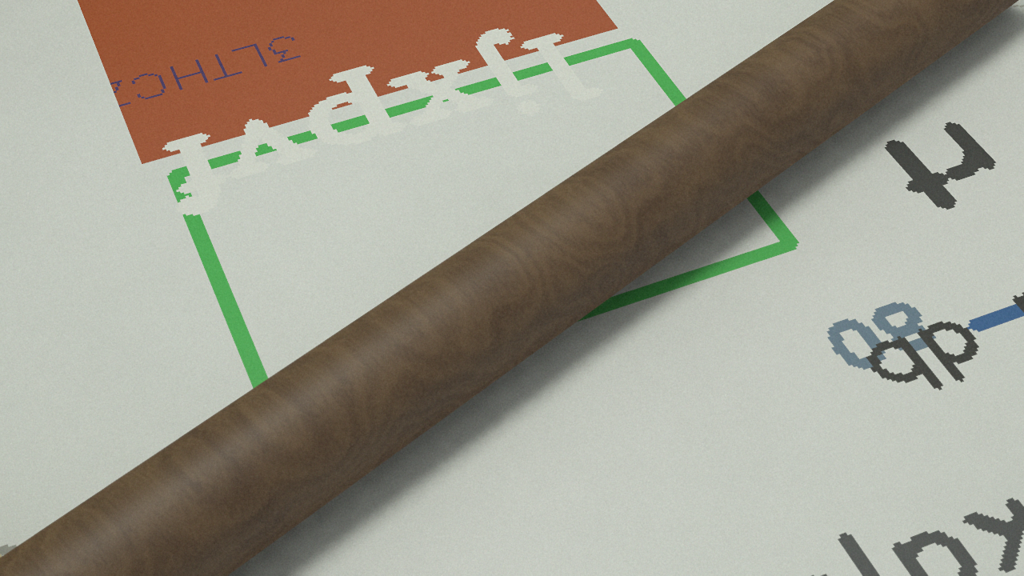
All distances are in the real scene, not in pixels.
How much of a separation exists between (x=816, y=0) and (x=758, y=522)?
16.0 cm

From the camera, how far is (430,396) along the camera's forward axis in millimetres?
299

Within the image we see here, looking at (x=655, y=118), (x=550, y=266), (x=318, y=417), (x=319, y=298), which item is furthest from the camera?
(x=655, y=118)

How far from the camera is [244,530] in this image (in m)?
0.280

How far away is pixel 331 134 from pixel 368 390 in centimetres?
10.2

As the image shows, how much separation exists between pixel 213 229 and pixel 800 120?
0.419 ft

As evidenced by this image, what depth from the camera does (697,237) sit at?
1.148 feet

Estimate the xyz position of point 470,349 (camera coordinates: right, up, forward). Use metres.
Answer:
(-0.008, -0.011, 0.303)

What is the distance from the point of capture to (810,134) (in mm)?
350

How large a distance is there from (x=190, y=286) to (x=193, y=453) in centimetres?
7.1

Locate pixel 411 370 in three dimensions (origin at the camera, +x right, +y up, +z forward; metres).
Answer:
(-0.018, -0.015, 0.297)

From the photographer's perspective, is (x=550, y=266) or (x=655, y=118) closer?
(x=550, y=266)

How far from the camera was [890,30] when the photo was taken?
360 millimetres

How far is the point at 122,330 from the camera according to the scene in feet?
1.104

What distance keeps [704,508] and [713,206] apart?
0.067m

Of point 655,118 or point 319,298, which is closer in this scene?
point 319,298

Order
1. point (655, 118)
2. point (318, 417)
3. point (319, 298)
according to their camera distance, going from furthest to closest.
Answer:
point (655, 118) → point (319, 298) → point (318, 417)

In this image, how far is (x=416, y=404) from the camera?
29.7cm

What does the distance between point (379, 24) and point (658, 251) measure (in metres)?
0.114

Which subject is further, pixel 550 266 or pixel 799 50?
pixel 799 50

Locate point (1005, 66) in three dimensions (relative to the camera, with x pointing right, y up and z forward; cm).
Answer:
(11.6, 5.2, 38.6)

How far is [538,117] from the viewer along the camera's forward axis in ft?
1.245

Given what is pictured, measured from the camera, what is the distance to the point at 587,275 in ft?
1.040
